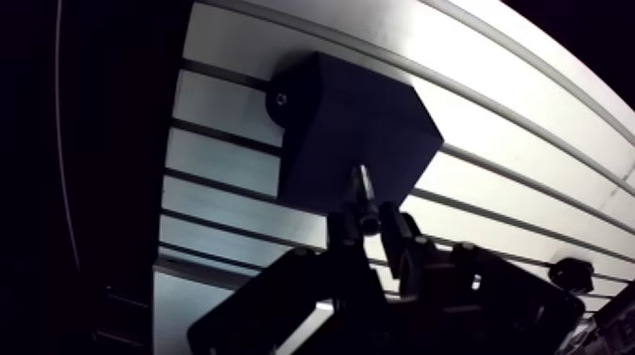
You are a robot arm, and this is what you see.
estimated depth of the spot at pixel (400, 163) - 201 mm
range to the spot at pixel (548, 229) - 361 mm
more remote of the spot at pixel (214, 177) and the spot at pixel (487, 32) - the spot at pixel (214, 177)
